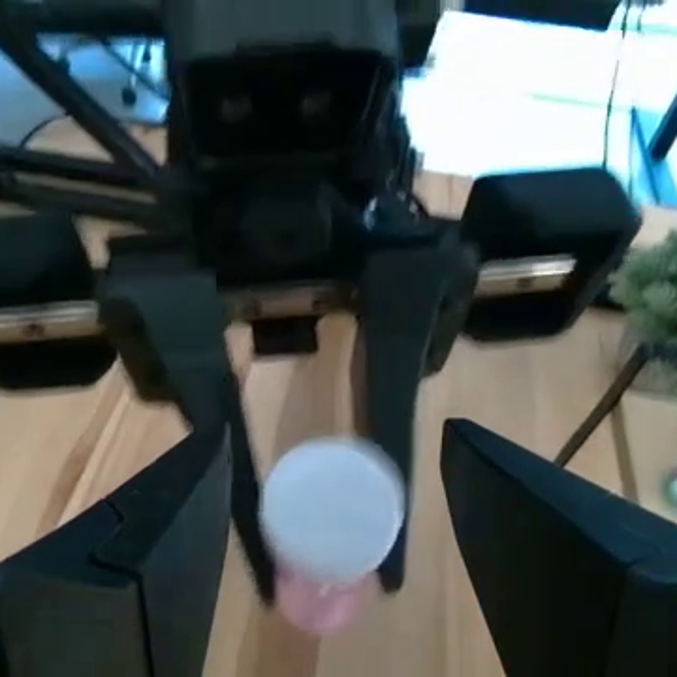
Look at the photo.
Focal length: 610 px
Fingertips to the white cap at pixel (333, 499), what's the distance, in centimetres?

1 centimetre

